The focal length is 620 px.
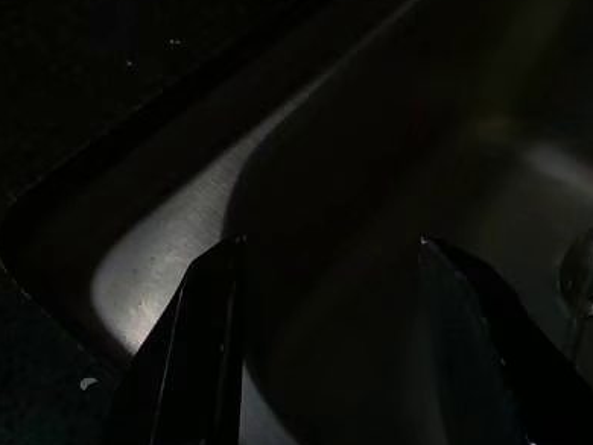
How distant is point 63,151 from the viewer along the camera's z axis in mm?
178

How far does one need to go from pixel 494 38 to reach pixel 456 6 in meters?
0.066

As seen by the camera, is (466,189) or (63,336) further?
(466,189)

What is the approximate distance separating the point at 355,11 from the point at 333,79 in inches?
1.31

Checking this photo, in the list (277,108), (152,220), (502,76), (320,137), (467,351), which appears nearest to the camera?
(467,351)

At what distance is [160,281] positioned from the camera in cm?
19.0

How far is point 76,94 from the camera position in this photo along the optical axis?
0.626ft

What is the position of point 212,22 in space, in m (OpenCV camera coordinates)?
(-0.031, -0.074, 0.218)

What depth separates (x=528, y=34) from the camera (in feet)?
1.260

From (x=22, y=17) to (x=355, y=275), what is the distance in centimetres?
25.2

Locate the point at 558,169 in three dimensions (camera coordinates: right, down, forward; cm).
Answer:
(19.9, -4.1, 46.6)

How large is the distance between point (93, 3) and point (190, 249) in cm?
9.9

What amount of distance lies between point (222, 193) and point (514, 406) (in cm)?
15.6

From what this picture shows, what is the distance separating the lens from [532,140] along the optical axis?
18.26 inches

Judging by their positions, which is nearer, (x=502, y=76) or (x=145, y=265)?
(x=145, y=265)

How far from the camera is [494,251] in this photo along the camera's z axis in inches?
17.43

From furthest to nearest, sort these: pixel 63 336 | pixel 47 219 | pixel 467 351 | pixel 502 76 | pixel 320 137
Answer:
pixel 502 76 > pixel 320 137 > pixel 47 219 > pixel 63 336 > pixel 467 351

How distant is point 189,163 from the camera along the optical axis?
0.691ft

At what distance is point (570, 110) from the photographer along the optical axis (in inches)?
17.04

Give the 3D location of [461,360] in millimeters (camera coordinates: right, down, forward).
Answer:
(24, 20, 91)

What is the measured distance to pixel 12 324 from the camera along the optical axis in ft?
0.482

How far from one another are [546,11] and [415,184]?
0.463 ft

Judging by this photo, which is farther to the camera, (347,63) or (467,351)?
(347,63)
